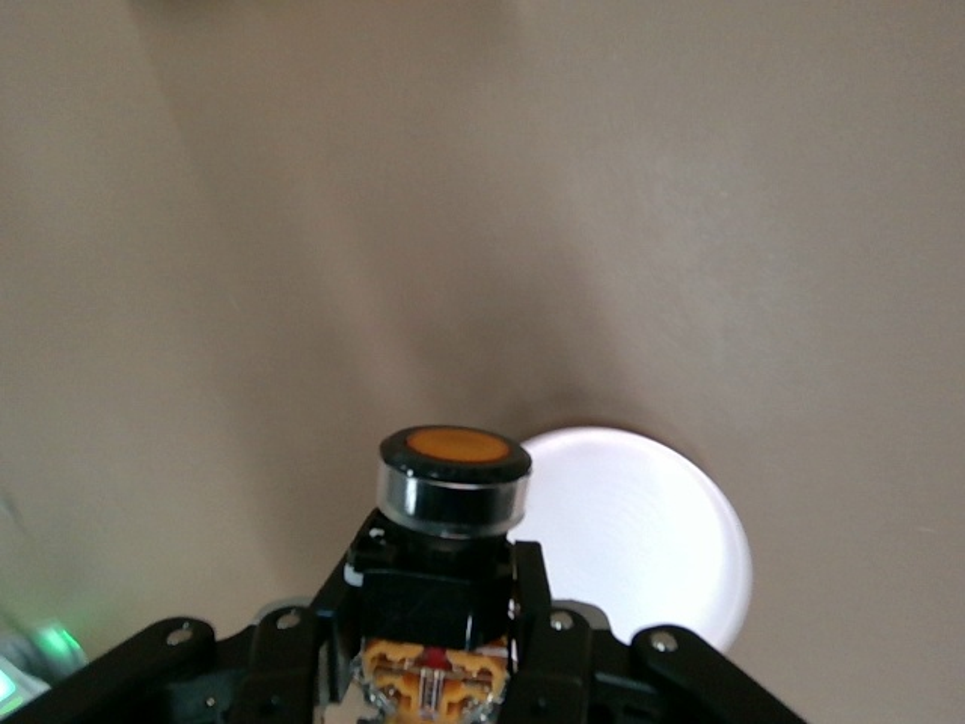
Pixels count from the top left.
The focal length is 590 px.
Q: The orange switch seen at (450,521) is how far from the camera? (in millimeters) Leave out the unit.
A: 124
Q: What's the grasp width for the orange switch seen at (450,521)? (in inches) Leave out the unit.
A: 1.3
